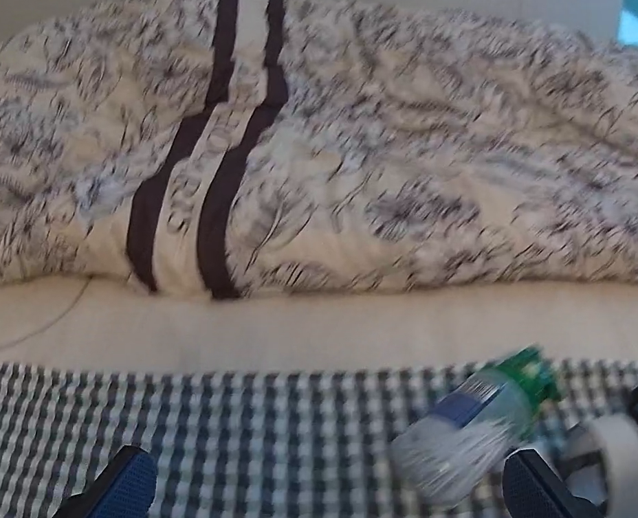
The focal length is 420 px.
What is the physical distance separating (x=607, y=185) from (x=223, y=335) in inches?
19.19

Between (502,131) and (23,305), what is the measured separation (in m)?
0.71

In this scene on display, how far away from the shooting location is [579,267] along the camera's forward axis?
0.39m

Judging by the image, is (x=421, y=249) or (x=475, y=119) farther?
(x=475, y=119)

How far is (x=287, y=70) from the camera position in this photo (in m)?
0.66

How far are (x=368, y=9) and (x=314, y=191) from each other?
0.54 metres

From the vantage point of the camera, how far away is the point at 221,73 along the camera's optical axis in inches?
23.63

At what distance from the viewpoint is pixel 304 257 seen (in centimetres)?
41.0

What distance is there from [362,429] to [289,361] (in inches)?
3.80

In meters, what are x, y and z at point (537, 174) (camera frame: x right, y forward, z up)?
(0.254, 0.449, 0.108)

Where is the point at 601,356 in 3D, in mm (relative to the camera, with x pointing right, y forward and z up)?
(272, 335, -83)

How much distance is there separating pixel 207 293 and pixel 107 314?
0.12 m

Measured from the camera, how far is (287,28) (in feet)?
2.24

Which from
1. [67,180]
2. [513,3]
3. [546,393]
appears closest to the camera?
[546,393]

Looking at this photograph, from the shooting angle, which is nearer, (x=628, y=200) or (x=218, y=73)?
(x=628, y=200)

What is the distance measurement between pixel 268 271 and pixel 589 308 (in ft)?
1.12

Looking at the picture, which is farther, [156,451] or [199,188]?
[199,188]

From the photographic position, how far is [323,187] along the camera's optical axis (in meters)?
0.46

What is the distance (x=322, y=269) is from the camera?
0.41 metres

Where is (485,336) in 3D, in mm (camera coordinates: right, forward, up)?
(157, 373, -69)

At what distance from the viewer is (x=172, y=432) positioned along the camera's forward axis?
11.96 inches

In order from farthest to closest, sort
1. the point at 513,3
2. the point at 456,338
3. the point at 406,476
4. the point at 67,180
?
the point at 513,3 > the point at 67,180 > the point at 456,338 > the point at 406,476

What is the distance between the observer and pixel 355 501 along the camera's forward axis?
0.823 feet
